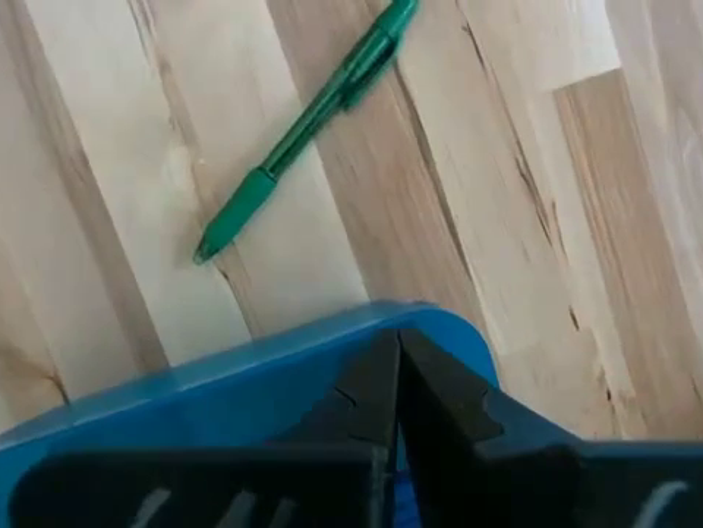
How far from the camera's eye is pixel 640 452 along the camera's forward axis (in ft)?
0.115

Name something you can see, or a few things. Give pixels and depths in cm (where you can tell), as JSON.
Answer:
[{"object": "green pen", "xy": [303, 125], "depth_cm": 19.0}, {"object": "teal bin", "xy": [245, 385]}]

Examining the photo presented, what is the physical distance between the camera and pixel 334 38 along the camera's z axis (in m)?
0.190

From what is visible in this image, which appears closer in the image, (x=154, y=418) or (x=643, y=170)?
(x=154, y=418)

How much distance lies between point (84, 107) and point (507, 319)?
193 mm

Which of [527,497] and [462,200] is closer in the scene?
[527,497]

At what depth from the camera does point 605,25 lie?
191 millimetres

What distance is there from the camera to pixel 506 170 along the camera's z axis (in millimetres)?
196

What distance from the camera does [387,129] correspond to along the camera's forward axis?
193 millimetres

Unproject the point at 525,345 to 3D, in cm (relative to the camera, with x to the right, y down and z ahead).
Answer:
(7.4, 3.5, 20.2)

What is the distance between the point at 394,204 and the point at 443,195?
0.067ft

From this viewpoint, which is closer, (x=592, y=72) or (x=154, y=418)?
(x=154, y=418)

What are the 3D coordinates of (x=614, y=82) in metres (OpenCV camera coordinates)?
(0.108, -0.075, 0.193)

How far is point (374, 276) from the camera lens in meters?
0.198

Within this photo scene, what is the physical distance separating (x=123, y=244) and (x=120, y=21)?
0.088 metres

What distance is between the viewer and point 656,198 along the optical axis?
0.198 m

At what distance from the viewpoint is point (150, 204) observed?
0.194m

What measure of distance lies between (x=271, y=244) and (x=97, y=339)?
3.27 inches
